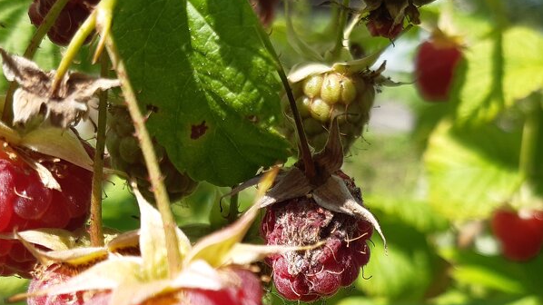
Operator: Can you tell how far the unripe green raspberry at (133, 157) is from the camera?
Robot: around 12.7 cm
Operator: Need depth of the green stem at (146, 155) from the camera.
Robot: around 10.5 cm
